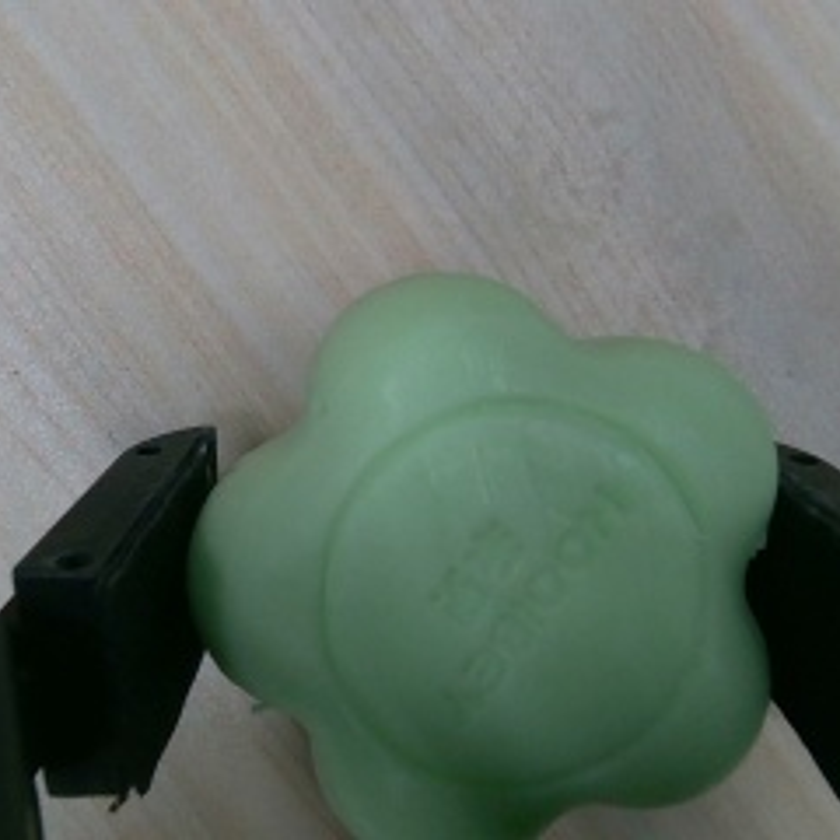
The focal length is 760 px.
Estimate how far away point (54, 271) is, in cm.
10.6
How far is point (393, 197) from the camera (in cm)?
10.7
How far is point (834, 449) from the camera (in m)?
0.115
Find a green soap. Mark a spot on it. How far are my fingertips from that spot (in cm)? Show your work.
Where the fingertips would meet: pixel (447, 463), depth ≈ 11.2 cm
Green soap: pixel (474, 551), depth ≈ 6.4 cm
Forward = object depth - fingertip depth = 6.4 - 11.2 = -4.8 cm
Right of the fingertips ≈ -0.2 cm
Down from the fingertips ≈ 0.4 cm
Distance = √(forward² + right² + down²) = √((-4.8)² + (-0.2)² + 0.4²) = 4.8 cm
